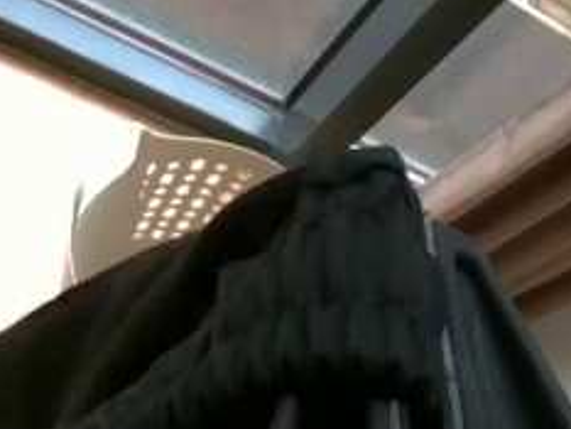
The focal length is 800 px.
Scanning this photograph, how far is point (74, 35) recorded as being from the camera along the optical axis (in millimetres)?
1325

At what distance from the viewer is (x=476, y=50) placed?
1229mm

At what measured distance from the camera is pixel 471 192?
1.091 meters

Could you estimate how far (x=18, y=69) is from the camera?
132.6 cm

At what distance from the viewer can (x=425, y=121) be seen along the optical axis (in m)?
1.417

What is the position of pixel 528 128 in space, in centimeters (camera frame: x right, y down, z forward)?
(30.5, -10.6, 99.0)

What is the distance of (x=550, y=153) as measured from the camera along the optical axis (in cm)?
96.3

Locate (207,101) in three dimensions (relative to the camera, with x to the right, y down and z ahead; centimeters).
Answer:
(-12.8, -18.7, 138.9)

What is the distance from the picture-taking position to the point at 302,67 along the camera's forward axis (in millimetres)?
1438

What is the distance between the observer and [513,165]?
3.337ft

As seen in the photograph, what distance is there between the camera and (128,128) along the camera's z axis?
1372 millimetres

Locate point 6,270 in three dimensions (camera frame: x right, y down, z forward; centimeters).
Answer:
(-40.4, 8.5, 119.4)
